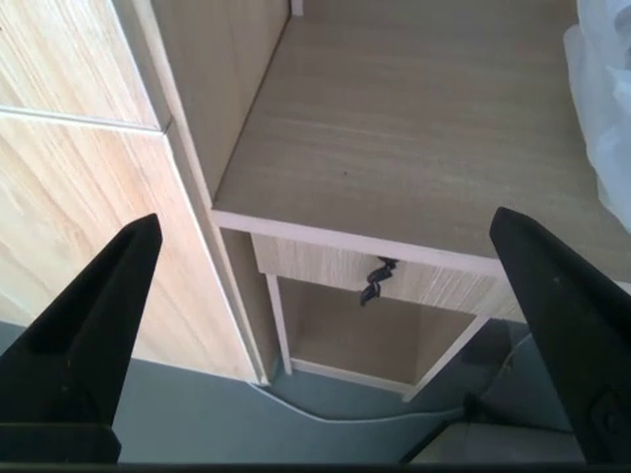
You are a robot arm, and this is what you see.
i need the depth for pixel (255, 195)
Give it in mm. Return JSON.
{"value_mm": 366}
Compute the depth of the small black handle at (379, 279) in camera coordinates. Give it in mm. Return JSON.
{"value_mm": 406}
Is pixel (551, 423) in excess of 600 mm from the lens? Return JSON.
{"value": true}
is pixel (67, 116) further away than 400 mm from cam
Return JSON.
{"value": false}
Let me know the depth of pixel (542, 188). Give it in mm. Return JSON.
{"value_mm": 389}
